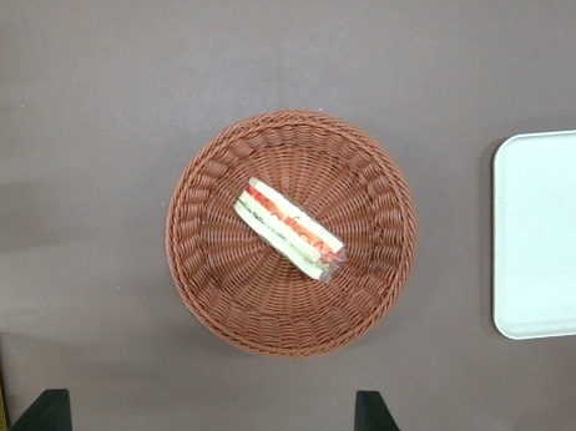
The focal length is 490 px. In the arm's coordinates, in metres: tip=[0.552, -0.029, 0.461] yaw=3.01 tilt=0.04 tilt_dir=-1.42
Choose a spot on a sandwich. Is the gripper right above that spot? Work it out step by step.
Sandwich: pixel (289, 231)
Going straight down, the gripper lands at: (245, 238)
Offset right in the picture ≈ 0.050 m
Offset up in the picture ≈ 0.019 m
Picture right, in the arm's axes = (cos(yaw), sin(yaw)) = (cos(3.01), sin(3.01)) = (-0.991, 0.131)
Picture up, in the arm's axes = (-sin(yaw), cos(yaw)) = (-0.131, -0.991)
Move = offset right × picture right + offset up × picture up = 0.050 × (-0.991, 0.131) + 0.019 × (-0.131, -0.991) = (-0.052, -0.012) m
Target = tip + move = (0.552, -0.029) + (-0.052, -0.012) = (0.500, -0.041) m
Distance to move = √((-0.052)² + (-0.012)²) = 0.053 m
Lined up (within 0.02 m)? 0.053 ≥ 0.02, so no
